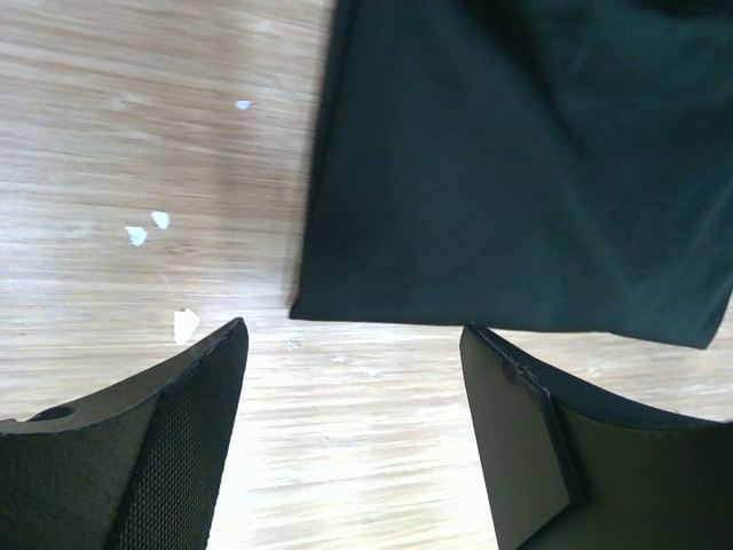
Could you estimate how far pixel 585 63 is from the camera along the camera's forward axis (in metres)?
0.183

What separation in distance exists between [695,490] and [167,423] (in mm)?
85

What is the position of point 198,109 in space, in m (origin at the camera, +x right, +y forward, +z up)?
(-0.059, 0.156, 0.059)

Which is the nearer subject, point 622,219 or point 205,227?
point 205,227

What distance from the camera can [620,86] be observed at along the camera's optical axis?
7.61 inches

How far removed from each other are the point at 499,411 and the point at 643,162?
0.555 feet

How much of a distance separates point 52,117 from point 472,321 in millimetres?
185

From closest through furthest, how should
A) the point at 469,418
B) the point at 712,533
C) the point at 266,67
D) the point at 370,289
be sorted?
the point at 712,533
the point at 266,67
the point at 370,289
the point at 469,418

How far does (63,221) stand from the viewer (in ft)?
0.509

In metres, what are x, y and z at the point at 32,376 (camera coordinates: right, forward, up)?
(-0.129, 0.171, -0.038)

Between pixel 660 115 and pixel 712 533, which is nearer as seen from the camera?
pixel 712 533

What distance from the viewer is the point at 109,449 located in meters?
0.067

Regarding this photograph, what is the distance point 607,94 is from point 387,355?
0.153 meters

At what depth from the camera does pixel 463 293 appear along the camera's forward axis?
20.9 cm

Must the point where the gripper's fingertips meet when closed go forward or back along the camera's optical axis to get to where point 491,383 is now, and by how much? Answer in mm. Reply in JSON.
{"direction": "back", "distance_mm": 33}

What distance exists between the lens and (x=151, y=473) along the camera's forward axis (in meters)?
0.080

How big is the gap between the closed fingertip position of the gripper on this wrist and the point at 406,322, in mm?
63

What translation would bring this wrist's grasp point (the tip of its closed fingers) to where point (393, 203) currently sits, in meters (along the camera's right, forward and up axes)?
(0.014, 0.032, 0.048)

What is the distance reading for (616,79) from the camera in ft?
0.627

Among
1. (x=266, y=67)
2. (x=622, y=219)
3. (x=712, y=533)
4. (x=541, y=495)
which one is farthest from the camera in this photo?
(x=622, y=219)

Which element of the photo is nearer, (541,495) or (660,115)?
(541,495)

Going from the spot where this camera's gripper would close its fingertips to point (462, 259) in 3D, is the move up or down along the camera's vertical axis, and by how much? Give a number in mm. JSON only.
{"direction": "up", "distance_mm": 26}

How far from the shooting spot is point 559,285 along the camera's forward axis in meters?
0.226

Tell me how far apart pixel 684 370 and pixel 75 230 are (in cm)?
36.8

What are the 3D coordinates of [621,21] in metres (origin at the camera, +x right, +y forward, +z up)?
(0.103, 0.180, 0.104)

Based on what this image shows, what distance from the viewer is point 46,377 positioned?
0.173m

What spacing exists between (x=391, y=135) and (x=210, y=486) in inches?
5.05
